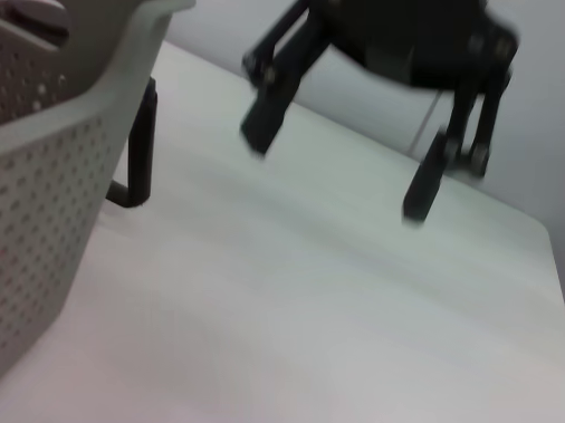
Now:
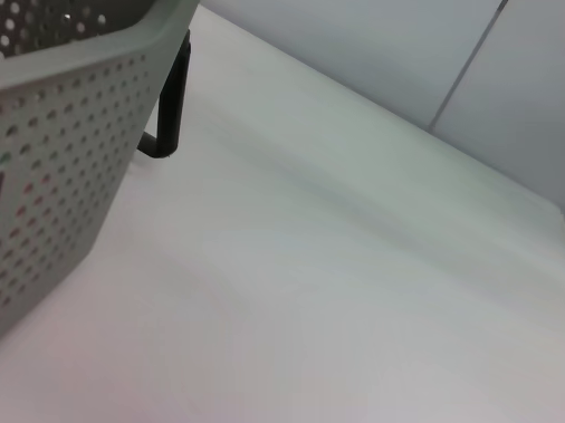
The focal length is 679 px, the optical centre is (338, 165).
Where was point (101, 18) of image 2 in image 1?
[61, 77]
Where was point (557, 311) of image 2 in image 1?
[542, 332]
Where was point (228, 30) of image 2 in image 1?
[202, 69]
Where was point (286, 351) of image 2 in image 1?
[265, 397]
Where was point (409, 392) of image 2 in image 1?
out of view
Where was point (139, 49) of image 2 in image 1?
[90, 118]
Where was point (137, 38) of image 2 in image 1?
[89, 106]
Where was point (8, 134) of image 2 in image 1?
out of view
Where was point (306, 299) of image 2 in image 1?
[285, 341]
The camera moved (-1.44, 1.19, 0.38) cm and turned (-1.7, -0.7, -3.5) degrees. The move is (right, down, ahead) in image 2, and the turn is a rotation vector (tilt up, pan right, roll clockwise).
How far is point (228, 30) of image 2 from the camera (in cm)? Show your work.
In image 1: (202, 69)
Lens distortion: small
Without the rotation = (202, 69) rotated by (1.7, 0.7, 3.5) degrees = (217, 41)
Shift in x = 217 - 228 = -11 px
Pixels from centre = 217 - 338 = -121 px
Depth = (focal length * move right - pixels from centre * move ahead) / shift = (679 * (-1.44) - (-121) * 0.38) / (-11) = (-977.76 - (-45.98)) / (-11) = -931.78 / (-11) = 84.7 cm
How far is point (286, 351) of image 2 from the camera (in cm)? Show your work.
In image 1: (265, 397)
Lens distortion: small
Without the rotation = (265, 397) rotated by (1.7, 0.7, 3.5) degrees = (261, 370)
Shift in x = 261 - 286 = -25 px
Pixels from centre = 261 - 338 = -77 px
Depth = (focal length * move right - pixels from centre * move ahead) / shift = (679 * (-1.44) - (-77) * 0.38) / (-25) = (-977.76 - (-29.26)) / (-25) = -948.5 / (-25) = 37.9 cm
